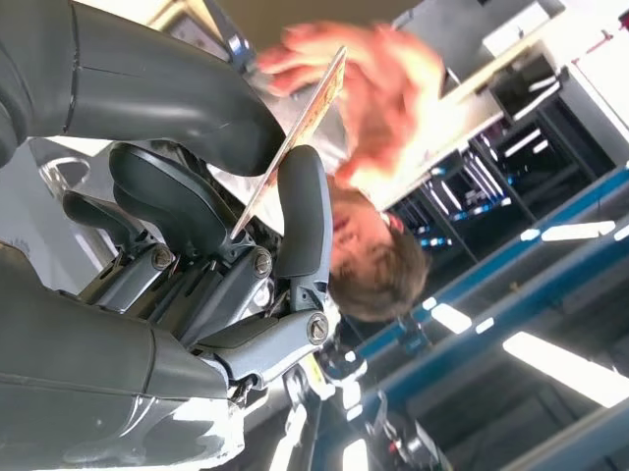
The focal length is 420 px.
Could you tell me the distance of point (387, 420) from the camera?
2138 millimetres

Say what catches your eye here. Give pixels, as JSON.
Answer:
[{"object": "card", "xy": [296, 137]}]

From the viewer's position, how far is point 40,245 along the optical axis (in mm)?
1336

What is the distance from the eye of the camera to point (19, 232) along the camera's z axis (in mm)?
1298

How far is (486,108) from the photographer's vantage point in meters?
2.841

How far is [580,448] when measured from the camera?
6.754ft
